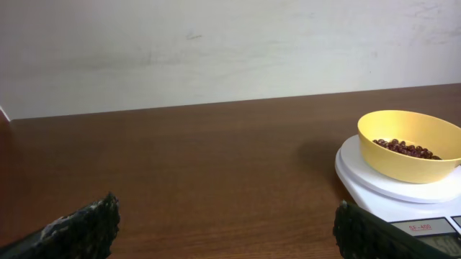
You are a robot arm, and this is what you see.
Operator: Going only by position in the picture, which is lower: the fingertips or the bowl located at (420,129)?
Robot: The fingertips.
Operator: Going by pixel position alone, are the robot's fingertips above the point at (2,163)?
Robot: No.
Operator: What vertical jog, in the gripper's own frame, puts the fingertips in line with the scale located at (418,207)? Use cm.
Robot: Down: 12cm.
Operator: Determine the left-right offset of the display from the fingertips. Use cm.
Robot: Right: 22cm.
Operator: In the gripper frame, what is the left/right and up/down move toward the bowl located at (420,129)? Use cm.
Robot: Right: 27cm, down: 7cm.
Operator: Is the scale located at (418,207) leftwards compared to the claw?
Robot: No.
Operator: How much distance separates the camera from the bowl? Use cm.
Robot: 33cm.
